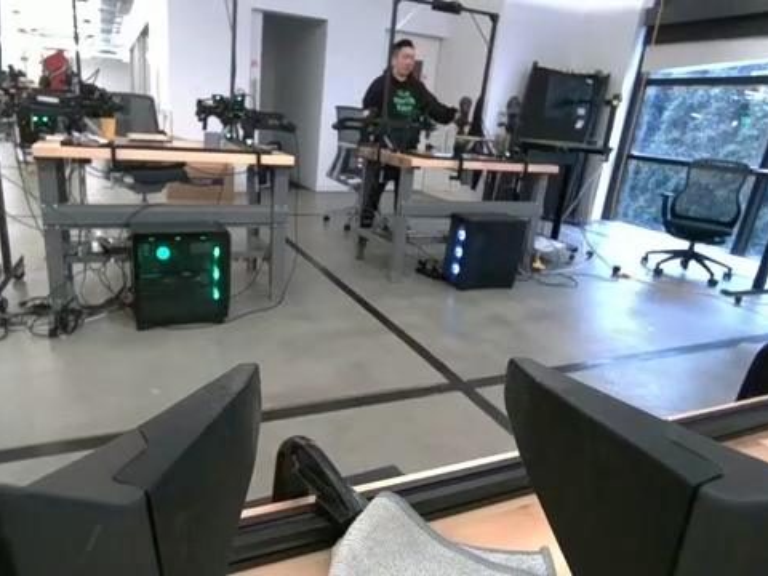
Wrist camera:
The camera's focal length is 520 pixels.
> you're the gripper. is the grey cloth at (389, 544) less than 50cm from your fingertips? Answer in JSON.
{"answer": true}
